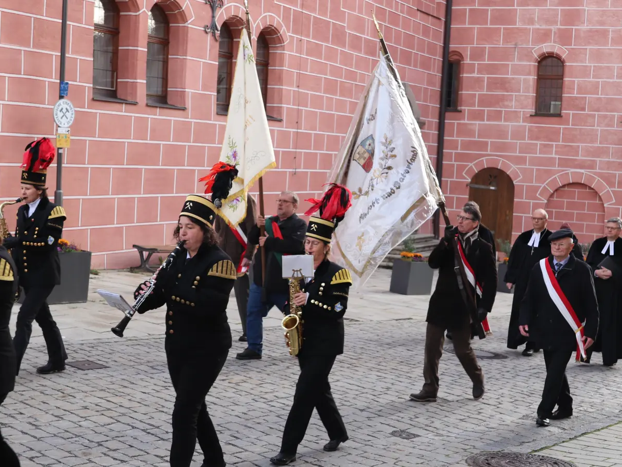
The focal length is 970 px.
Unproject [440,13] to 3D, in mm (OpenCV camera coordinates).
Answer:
(3569, -6058, 26729)

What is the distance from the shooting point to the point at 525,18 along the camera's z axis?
86.2 ft

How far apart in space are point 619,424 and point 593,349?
3.27 meters

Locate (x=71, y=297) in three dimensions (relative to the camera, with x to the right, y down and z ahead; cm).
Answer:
(-316, 85, 1282)

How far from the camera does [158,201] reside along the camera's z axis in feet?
57.6

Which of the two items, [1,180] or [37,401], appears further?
[1,180]

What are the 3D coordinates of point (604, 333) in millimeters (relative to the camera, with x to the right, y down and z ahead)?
(3489, 1188, 11526)

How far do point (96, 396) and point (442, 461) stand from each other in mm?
2928

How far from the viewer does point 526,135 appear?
26.5 m

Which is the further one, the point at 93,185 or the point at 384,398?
the point at 93,185

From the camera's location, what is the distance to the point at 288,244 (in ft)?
32.3

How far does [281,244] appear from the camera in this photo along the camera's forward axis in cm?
984

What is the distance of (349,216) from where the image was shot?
10148 mm

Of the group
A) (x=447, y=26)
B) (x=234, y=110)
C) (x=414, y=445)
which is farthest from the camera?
(x=447, y=26)

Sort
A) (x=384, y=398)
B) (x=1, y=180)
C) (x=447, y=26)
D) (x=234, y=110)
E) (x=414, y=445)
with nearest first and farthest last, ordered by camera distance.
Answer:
(x=414, y=445)
(x=384, y=398)
(x=234, y=110)
(x=1, y=180)
(x=447, y=26)

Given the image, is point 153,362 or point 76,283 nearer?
point 153,362

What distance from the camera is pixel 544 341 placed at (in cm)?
839

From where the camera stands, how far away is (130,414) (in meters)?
7.56

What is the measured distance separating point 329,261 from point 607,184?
20.8m

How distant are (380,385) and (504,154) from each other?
60.0 feet

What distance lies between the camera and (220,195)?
6345mm

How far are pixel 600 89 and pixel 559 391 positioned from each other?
62.5 ft

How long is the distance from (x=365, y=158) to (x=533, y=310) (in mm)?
2536
